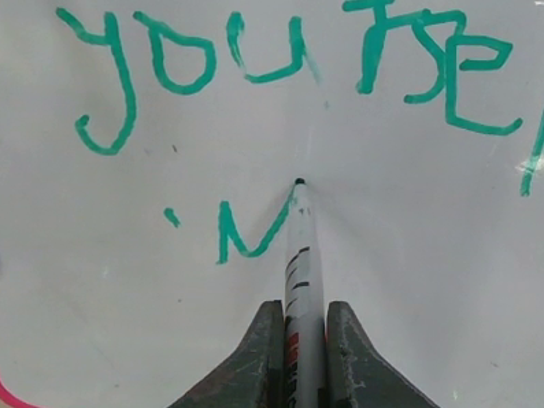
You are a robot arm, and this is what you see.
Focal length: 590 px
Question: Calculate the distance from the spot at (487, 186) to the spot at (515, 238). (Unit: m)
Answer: Approximately 0.026 m.

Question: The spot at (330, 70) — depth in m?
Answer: Approximately 0.170 m.

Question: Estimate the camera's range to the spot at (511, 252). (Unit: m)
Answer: Approximately 0.204 m.

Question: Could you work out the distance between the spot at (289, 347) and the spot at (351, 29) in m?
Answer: Approximately 0.096 m.

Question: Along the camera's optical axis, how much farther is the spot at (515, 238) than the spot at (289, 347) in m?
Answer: Approximately 0.096 m.

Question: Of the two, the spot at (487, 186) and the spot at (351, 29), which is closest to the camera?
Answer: The spot at (351, 29).

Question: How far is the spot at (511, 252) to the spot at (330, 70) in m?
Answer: Approximately 0.094 m.

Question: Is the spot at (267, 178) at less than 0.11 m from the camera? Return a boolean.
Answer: False

